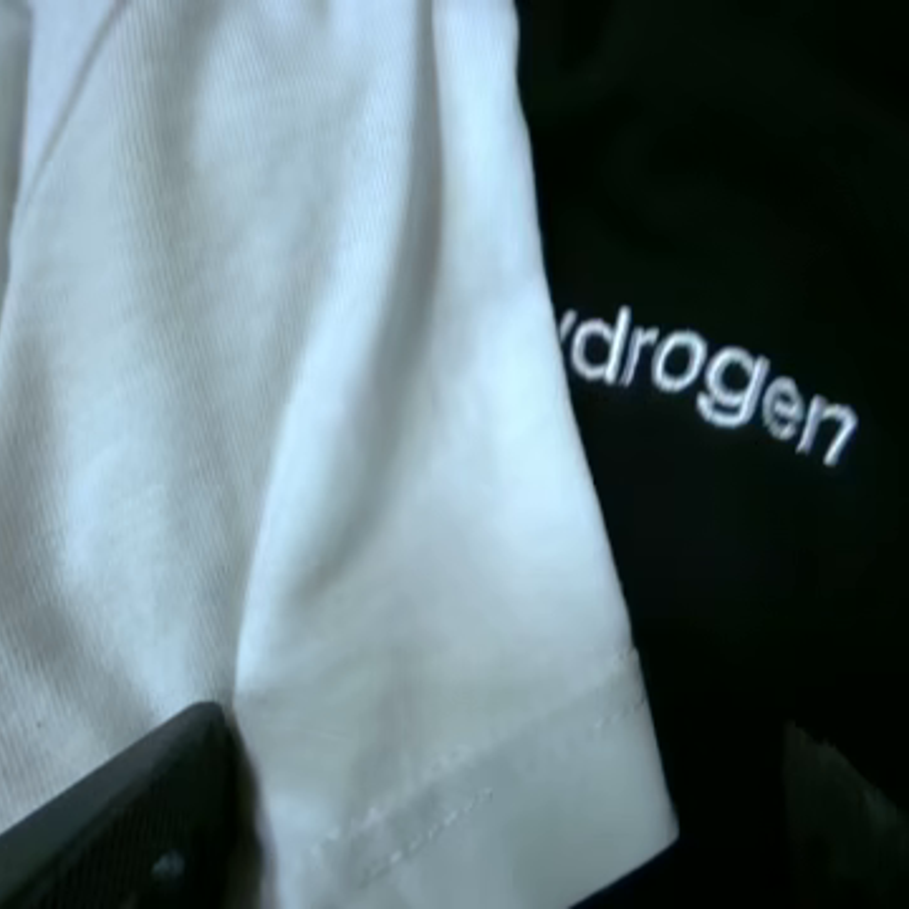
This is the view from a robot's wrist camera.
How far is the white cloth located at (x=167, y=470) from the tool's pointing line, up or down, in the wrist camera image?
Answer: up 1.0 inches
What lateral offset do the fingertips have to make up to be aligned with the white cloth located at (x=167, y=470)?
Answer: left 1.7 inches
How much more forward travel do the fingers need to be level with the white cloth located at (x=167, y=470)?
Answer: 0.9 inches
